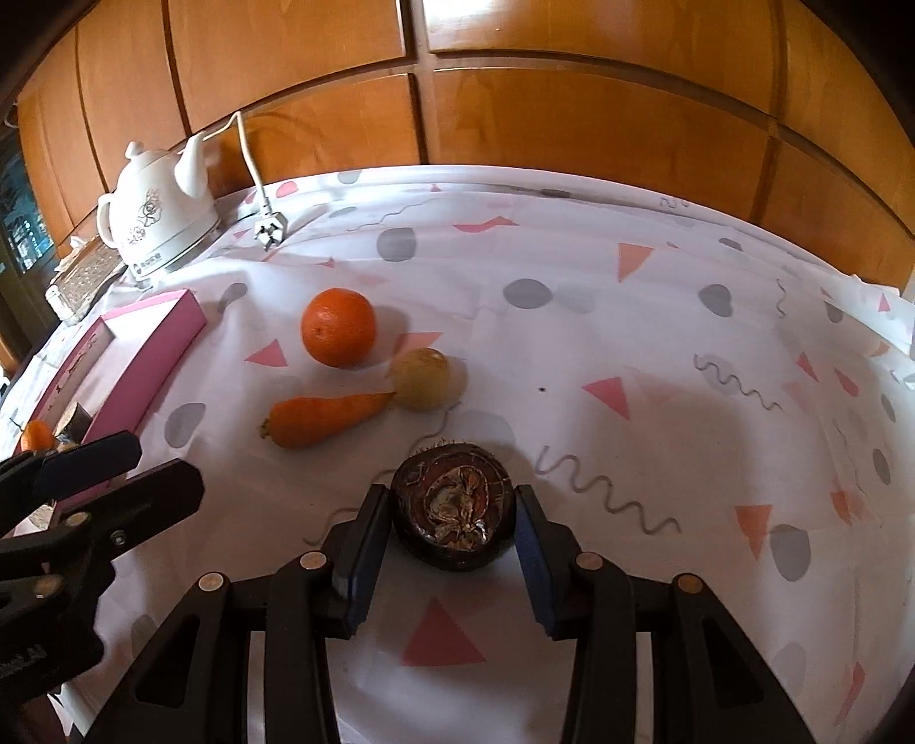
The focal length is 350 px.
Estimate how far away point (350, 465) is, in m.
0.139
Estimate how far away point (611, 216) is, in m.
0.266
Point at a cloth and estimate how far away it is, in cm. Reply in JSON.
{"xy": [646, 349], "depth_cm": 17.2}
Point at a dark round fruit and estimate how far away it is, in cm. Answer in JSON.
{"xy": [452, 515], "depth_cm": 10.3}
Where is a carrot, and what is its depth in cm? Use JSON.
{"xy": [297, 422], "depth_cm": 13.5}
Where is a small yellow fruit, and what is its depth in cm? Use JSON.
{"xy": [421, 375], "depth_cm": 14.7}
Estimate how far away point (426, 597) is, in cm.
10.5
